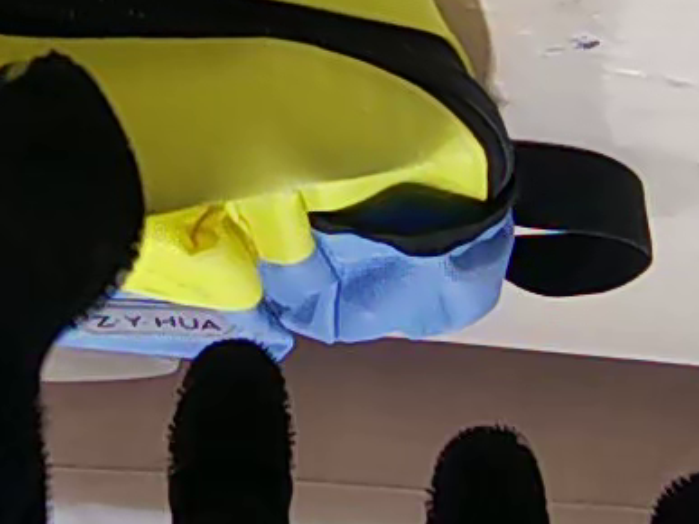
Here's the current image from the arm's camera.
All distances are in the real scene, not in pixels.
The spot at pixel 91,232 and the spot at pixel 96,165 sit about 0.8 cm from each other.
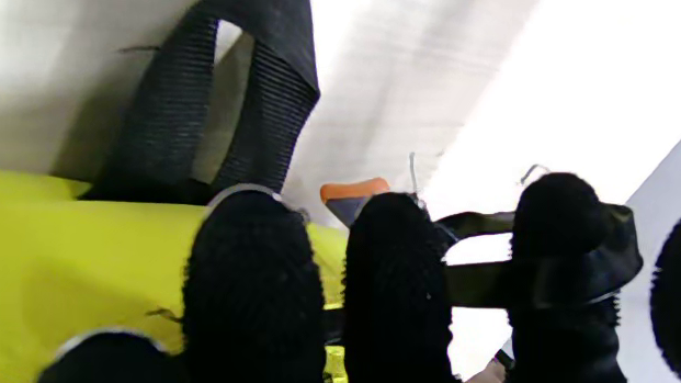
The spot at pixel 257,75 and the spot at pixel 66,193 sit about 5.0 cm from each other.
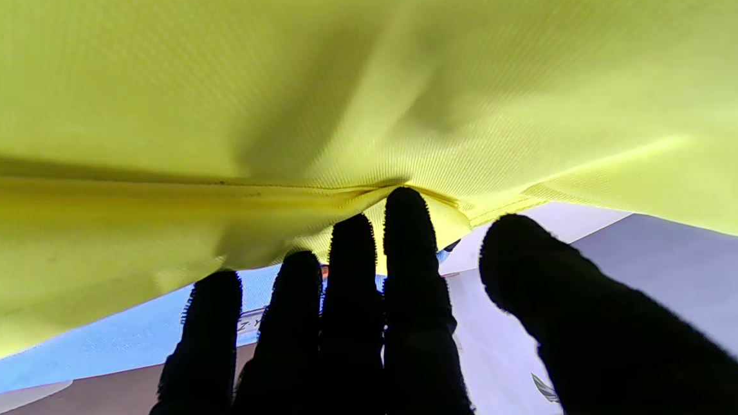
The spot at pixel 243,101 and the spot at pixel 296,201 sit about 3.6 cm from each other.
